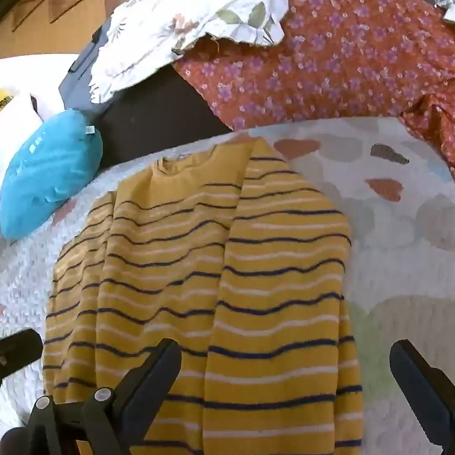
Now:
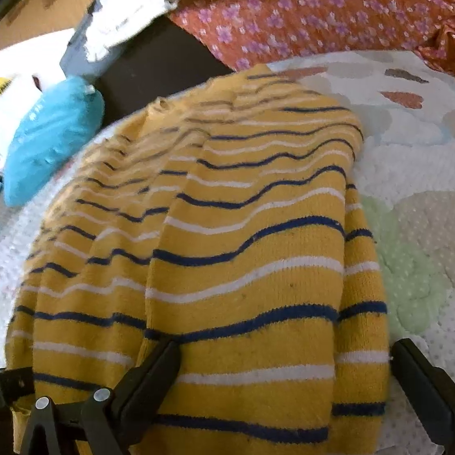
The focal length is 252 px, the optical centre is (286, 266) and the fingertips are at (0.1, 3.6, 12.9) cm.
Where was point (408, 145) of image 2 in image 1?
[385, 248]
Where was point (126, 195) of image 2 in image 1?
[155, 278]
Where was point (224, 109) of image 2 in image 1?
[233, 194]
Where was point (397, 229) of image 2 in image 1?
[371, 331]
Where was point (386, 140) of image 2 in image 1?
[369, 243]
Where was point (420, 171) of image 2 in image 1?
[392, 277]
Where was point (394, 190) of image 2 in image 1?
[372, 297]
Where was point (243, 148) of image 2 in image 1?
[259, 255]
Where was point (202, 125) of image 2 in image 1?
[216, 213]
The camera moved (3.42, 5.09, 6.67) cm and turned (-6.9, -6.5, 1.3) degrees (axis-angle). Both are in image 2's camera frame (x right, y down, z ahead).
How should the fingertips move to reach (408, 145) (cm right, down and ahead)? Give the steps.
Match in image 1: (385, 248)
Lens distortion: too large to triangulate
Estimated depth ≈ 17.9 cm
Right of the camera ≈ 10.4 cm
Down from the camera ≈ -10.4 cm
From the fingertips = (right, down, depth) − fingertips = (10.4, -10.4, 17.9) − (0.1, 3.6, 12.9) = (10.3, -14.0, 5.0) cm
Between the fingers? no
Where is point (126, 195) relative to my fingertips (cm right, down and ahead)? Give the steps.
Match in image 1: (155, 278)
Lens distortion: too large to triangulate
Estimated depth ≈ 18.3 cm
Right of the camera ≈ -14.1 cm
Down from the camera ≈ -6.3 cm
From the fingertips = (right, down, depth) − fingertips = (-14.1, -6.3, 18.3) − (0.1, 3.6, 12.9) = (-14.2, -9.9, 5.4) cm
Between the fingers? no
